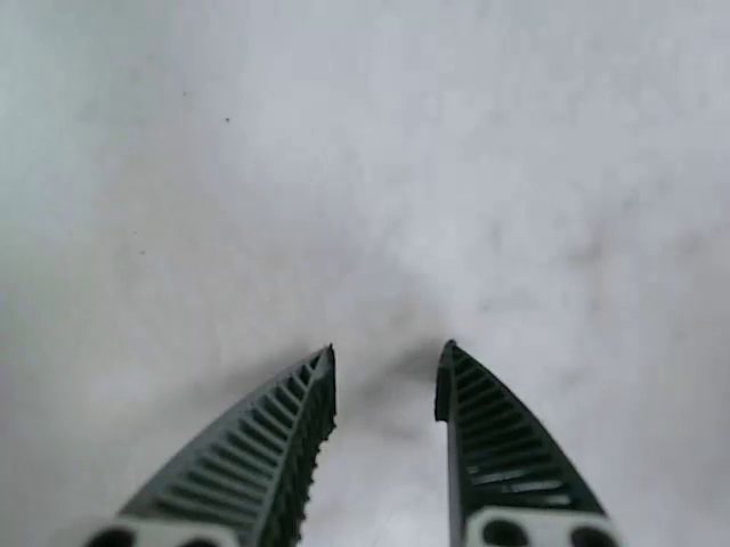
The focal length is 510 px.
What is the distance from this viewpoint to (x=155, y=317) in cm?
13.4

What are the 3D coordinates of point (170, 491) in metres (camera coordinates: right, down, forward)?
(-0.031, 0.035, 0.083)

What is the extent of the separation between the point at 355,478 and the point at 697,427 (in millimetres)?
84

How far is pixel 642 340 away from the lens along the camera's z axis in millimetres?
125

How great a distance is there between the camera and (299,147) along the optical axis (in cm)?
12.9

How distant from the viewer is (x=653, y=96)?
0.122 meters

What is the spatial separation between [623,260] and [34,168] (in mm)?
151

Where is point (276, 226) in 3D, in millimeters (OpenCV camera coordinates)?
(-22, -12, 131)

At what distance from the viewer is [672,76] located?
121 millimetres

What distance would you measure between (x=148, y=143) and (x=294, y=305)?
56 mm

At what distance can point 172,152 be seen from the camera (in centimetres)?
13.2

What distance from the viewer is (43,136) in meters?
0.134

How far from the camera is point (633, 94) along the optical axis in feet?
0.401

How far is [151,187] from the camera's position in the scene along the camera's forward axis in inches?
5.23

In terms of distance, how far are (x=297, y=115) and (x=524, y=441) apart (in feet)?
0.297

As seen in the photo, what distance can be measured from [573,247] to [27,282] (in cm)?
14.0

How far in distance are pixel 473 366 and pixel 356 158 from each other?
58mm

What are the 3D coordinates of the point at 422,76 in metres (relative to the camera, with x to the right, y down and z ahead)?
(0.014, -0.048, 0.126)
